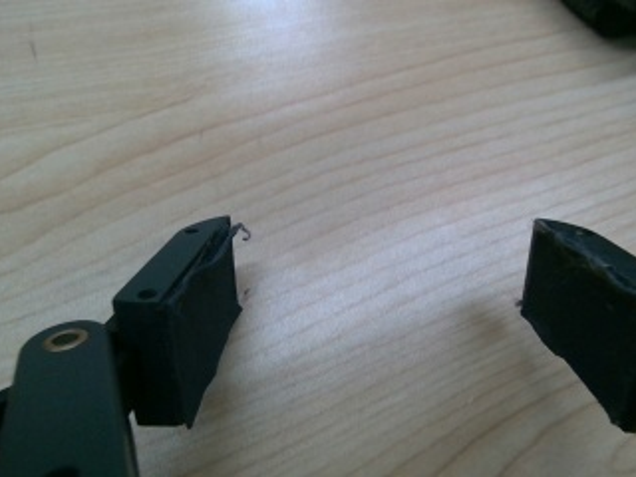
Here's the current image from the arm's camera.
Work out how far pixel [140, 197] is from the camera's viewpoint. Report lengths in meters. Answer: roughly 0.119 meters
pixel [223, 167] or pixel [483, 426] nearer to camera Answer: pixel [483, 426]
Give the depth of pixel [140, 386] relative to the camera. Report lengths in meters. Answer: roughly 0.067 meters
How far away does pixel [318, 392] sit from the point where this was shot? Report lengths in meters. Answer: roughly 0.098 meters
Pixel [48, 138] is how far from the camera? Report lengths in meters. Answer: roughly 0.127 meters
